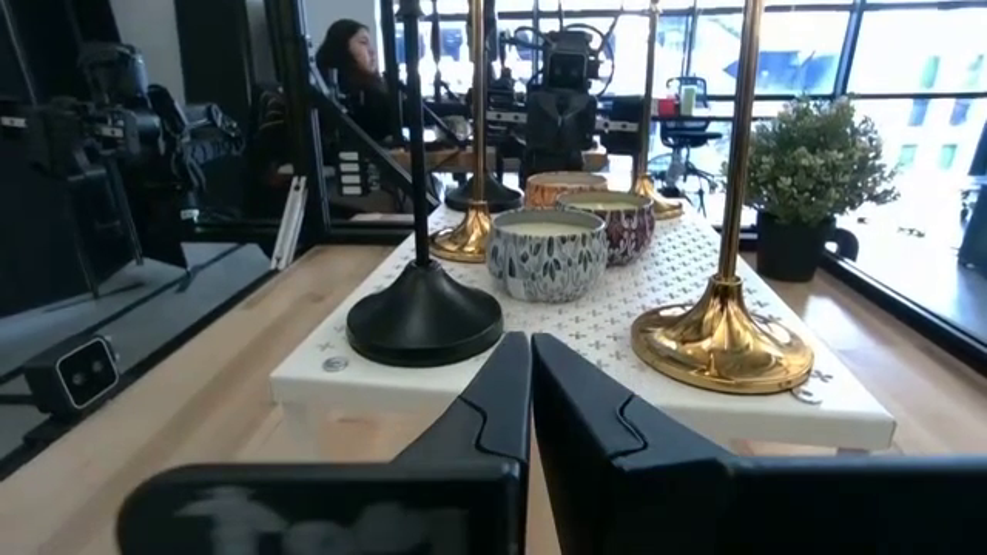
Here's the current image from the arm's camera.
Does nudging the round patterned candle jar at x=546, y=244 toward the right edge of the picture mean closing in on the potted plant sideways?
Yes
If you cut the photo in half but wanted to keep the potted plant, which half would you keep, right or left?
Right
